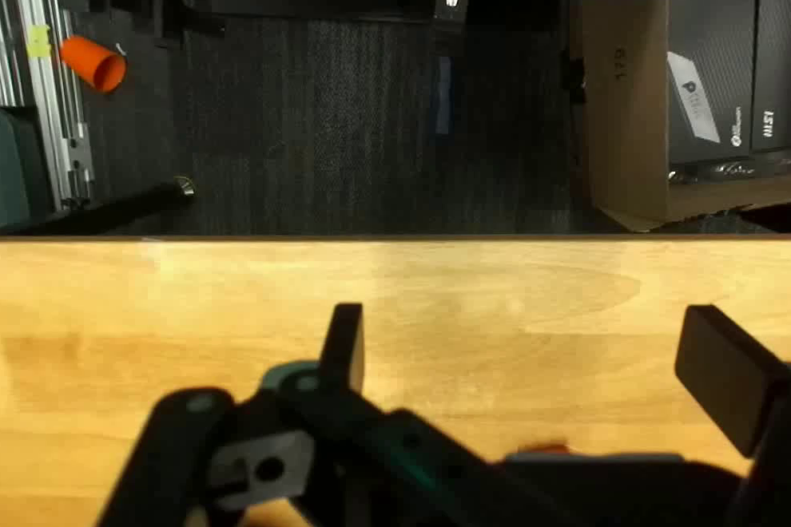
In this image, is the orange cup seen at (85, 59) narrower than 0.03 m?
No

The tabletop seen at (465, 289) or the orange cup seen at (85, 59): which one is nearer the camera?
It looks like the tabletop is nearer.

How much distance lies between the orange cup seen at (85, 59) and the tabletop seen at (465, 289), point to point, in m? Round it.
I'd say 0.95 m.

